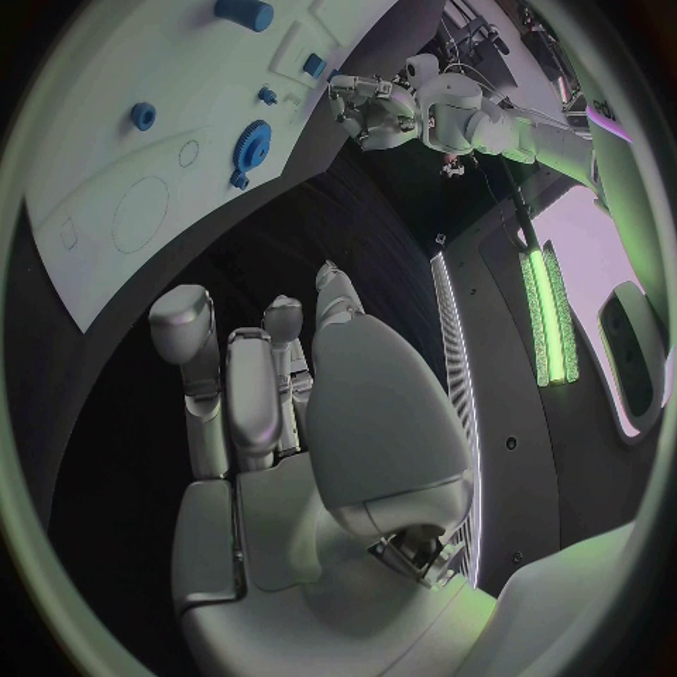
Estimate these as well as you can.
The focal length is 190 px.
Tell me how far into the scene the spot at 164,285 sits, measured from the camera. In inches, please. approximately 8.2 in
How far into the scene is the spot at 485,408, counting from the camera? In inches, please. approximately 41.8 in
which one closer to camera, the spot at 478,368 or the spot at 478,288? the spot at 478,368
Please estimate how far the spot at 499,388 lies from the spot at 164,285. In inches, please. approximately 66.5 in
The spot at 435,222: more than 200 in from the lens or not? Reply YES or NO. NO
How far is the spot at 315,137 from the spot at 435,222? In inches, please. approximately 92.6 in
